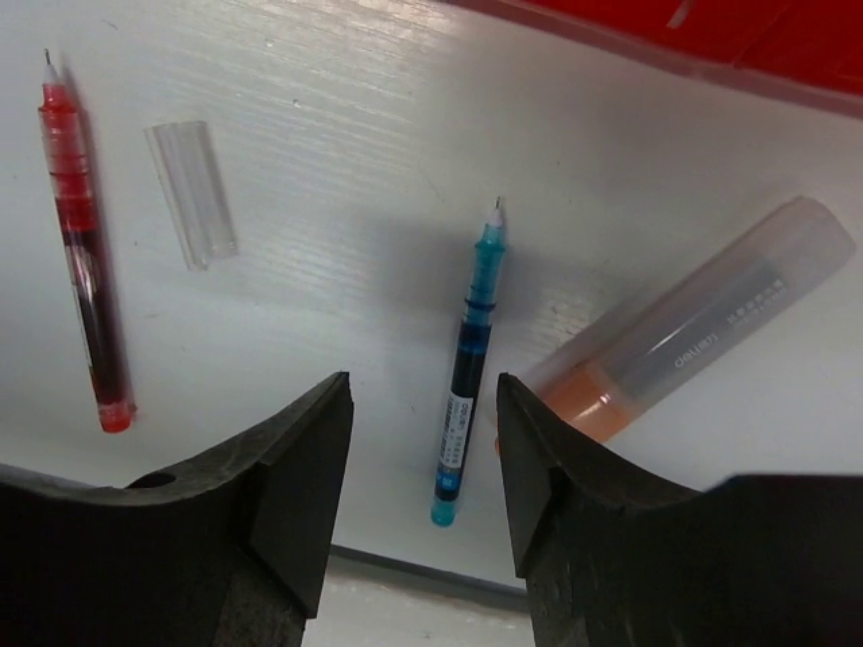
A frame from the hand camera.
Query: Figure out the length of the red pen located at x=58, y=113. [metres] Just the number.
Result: 0.122
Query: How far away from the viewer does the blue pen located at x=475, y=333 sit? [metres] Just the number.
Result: 0.162
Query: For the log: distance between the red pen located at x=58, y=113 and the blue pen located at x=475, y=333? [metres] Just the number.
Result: 0.131
